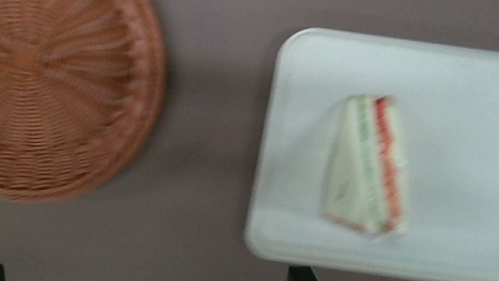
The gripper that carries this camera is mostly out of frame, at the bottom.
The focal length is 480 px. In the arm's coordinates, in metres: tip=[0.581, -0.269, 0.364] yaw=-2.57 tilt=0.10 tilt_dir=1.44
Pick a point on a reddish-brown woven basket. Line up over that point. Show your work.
Reddish-brown woven basket: pixel (19, 57)
Going straight down, the gripper lands at: (193, 88)
Gap right in the image ≈ -0.181 m
Gap up in the image ≈ 0.037 m
Image right, in the arm's axes = (cos(yaw), sin(yaw)) = (cos(-2.57), sin(-2.57)) = (-0.841, -0.541)
Image up, in the arm's axes = (-sin(yaw), cos(yaw)) = (0.541, -0.841)
Move = gap right × image right + gap up × image up = -0.181 × (-0.841, -0.541) + 0.037 × (0.541, -0.841) = (0.172, 0.067) m
New position = tip + move = (0.581, -0.269) + (0.172, 0.067) = (0.753, -0.202) m
Distance to move = √(0.172² + 0.067²) = 0.185 m
Already lined up (within 0.02 m)? 0.185 ≥ 0.02, so no
